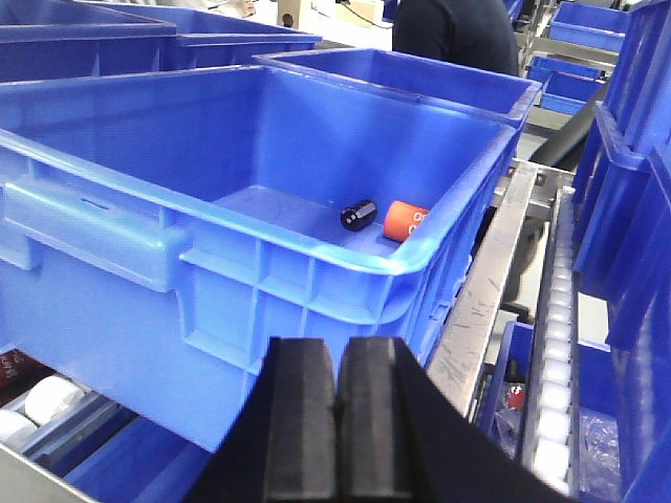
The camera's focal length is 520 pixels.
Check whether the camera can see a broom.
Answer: No.
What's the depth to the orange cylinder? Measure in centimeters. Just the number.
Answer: 60.9
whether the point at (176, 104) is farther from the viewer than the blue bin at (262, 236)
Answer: Yes.
